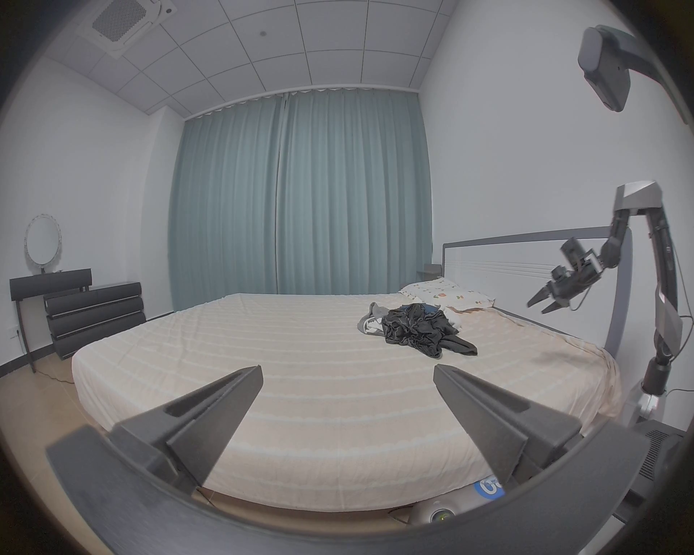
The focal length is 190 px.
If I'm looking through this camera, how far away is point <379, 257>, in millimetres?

1965 millimetres.

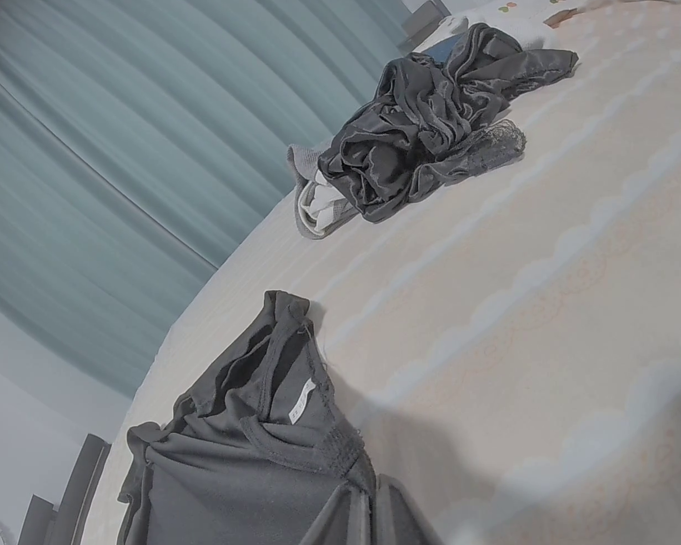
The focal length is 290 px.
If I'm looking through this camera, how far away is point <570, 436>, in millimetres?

69 millimetres.

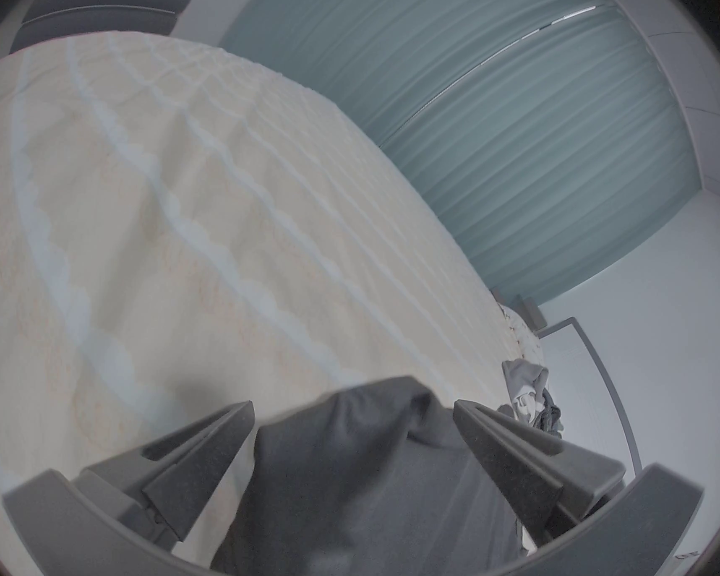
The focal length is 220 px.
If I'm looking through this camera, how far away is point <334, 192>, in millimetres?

275 millimetres.

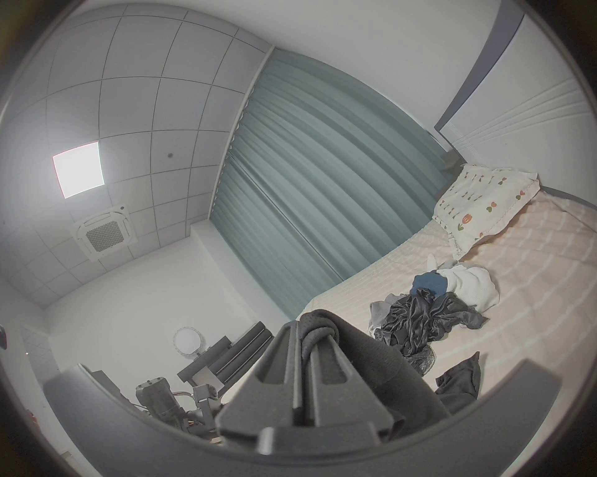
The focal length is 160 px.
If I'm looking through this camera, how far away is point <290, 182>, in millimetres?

1898 millimetres.

